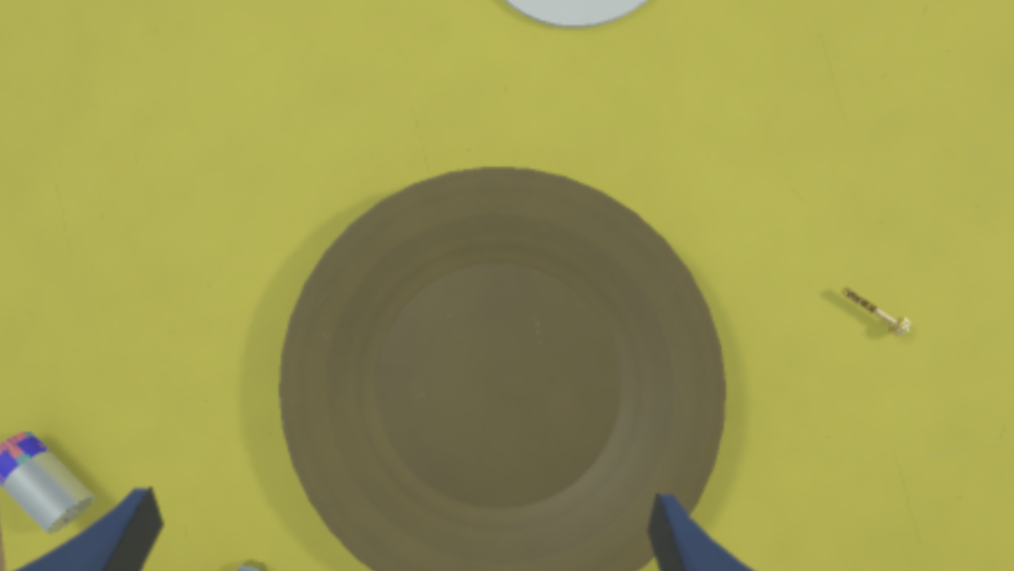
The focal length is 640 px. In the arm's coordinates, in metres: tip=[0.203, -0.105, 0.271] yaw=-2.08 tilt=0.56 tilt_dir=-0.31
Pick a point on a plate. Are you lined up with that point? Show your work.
Plate: pixel (501, 389)
Spot straight below the gripper: (483, 387)
Offset right in the picture ≈ 0.009 m
Offset up in the picture ≈ -0.001 m
Picture right, in the arm's axes = (cos(yaw), sin(yaw)) = (cos(-2.08), sin(-2.08)) = (-0.487, -0.873)
Picture up, in the arm's axes = (-sin(yaw), cos(yaw)) = (0.873, -0.487)
Move = offset right × picture right + offset up × picture up = 0.009 × (-0.487, -0.873) + (-0.001) × (0.873, -0.487) = (-0.005, -0.007) m
New position = tip + move = (0.203, -0.105) + (-0.005, -0.007) = (0.198, -0.112) m
Length of the move = √((-0.005)² + (-0.007)²) = 0.009 m
Lined up (within 0.02 m)? 0.009 < 0.02, so yes
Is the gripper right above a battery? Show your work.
Battery: pixel (37, 480)
Spot straight below the gripper: (483, 387)
Offset right in the picture ≈ -0.226 m
Offset up in the picture ≈ -0.053 m
Picture right, in the arm's axes = (cos(yaw), sin(yaw)) = (cos(-2.08), sin(-2.08)) = (-0.487, -0.873)
Picture up, in the arm's axes = (-sin(yaw), cos(yaw)) = (0.873, -0.487)
Move = offset right × picture right + offset up × picture up = -0.226 × (-0.487, -0.873) + (-0.053) × (0.873, -0.487) = (0.064, 0.223) m
New position = tip + move = (0.203, -0.105) + (0.064, 0.223) = (0.267, 0.118) m
Length of the move = √(0.064² + 0.223²) = 0.232 m
Lined up (within 0.02 m)? 0.232 ≥ 0.02, so no
